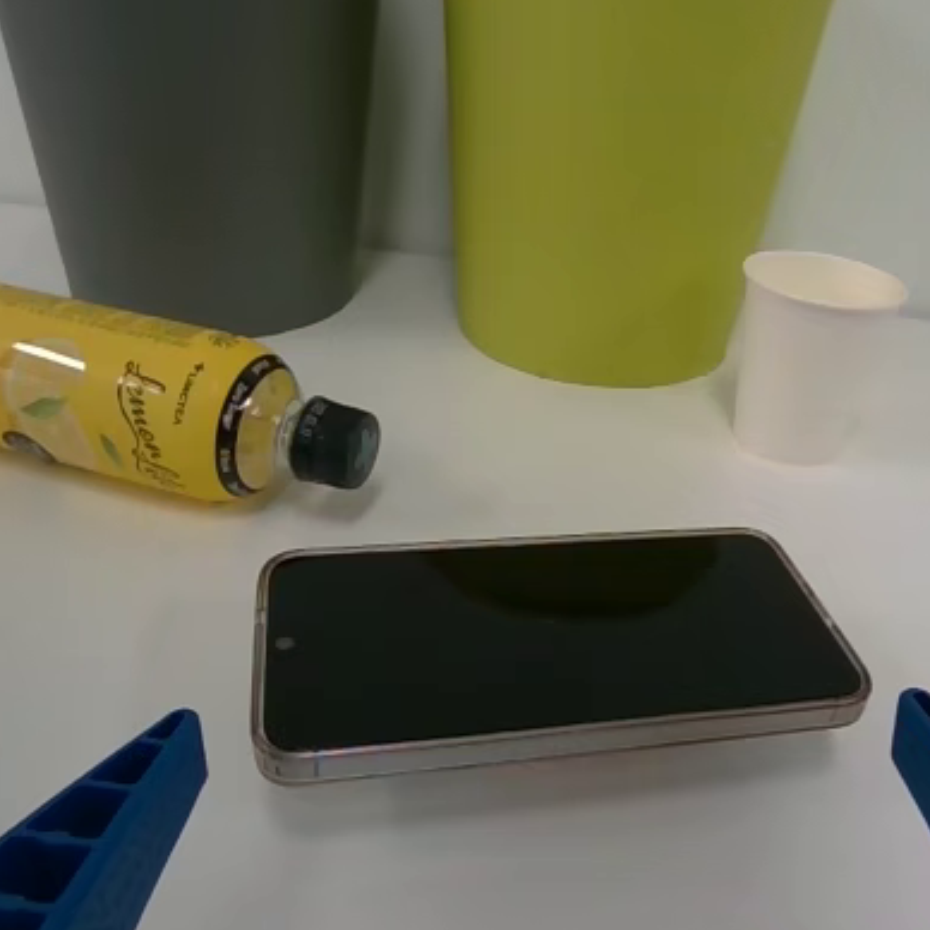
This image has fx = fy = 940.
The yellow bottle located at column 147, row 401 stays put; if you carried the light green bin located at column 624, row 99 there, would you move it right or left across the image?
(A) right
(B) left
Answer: B
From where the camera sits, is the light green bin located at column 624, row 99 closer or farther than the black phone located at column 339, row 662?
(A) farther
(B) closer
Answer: A
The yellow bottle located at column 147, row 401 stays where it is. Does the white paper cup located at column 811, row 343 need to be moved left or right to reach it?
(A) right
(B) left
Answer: B
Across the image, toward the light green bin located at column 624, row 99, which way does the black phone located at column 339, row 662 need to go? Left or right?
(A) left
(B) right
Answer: B
